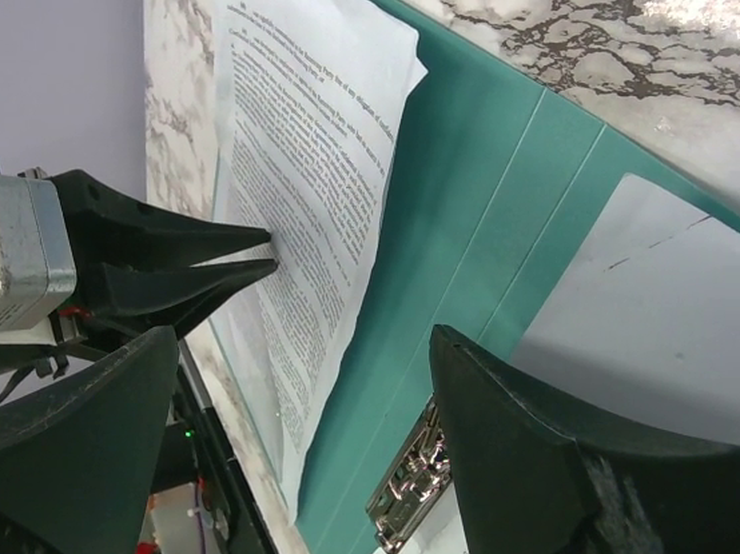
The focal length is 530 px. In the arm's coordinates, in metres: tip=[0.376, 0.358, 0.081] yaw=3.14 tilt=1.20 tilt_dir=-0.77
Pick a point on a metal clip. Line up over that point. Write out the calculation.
Metal clip: at (416, 481)
Where the gripper would land: (463, 309)
Offset right in the image ≈ -0.007 m
Offset up in the image ≈ -0.064 m
Image right, in the arm's axes = (cos(yaw), sin(yaw)) = (cos(3.14), sin(3.14)) = (-1.000, 0.002)
Image up, in the arm's axes = (-sin(yaw), cos(yaw)) = (-0.002, -1.000)
Move = offset right × image right + offset up × image up = -0.007 × (-1.000, 0.002) + (-0.064) × (-0.002, -1.000) = (0.007, 0.064) m
New position = tip + move = (0.376, 0.358) + (0.007, 0.064) = (0.383, 0.422) m
Length of the move = √(0.007² + 0.064²) = 0.064 m
Lined up already (within 0.02 m)? 0.064 ≥ 0.02, so no
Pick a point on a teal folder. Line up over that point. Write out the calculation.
Teal folder: at (508, 171)
Where the gripper would land: (463, 309)
Offset right in the image ≈ 0.018 m
Offset up in the image ≈ 0.046 m
Image right, in the arm's axes = (cos(yaw), sin(yaw)) = (cos(3.14), sin(3.14)) = (-1.000, 0.002)
Image up, in the arm's axes = (-sin(yaw), cos(yaw)) = (-0.002, -1.000)
Move = offset right × image right + offset up × image up = 0.018 × (-1.000, 0.002) + 0.046 × (-0.002, -1.000) = (-0.018, -0.046) m
New position = tip + move = (0.376, 0.358) + (-0.018, -0.046) = (0.358, 0.312) m
Length of the move = √((-0.018)² + (-0.046)²) = 0.049 m
Lined up already (within 0.02 m)? 0.049 ≥ 0.02, so no
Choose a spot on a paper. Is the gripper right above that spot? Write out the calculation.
Paper: at (317, 70)
Where the gripper would land: (463, 309)
Offset right in the image ≈ -0.090 m
Offset up in the image ≈ 0.093 m
Image right, in the arm's axes = (cos(yaw), sin(yaw)) = (cos(3.14), sin(3.14)) = (-1.000, 0.002)
Image up, in the arm's axes = (-sin(yaw), cos(yaw)) = (-0.002, -1.000)
Move = offset right × image right + offset up × image up = -0.090 × (-1.000, 0.002) + 0.093 × (-0.002, -1.000) = (0.090, -0.093) m
New position = tip + move = (0.376, 0.358) + (0.090, -0.093) = (0.466, 0.265) m
Length of the move = √(0.090² + (-0.093)²) = 0.129 m
Lined up (within 0.02 m)? 0.129 ≥ 0.02, so no
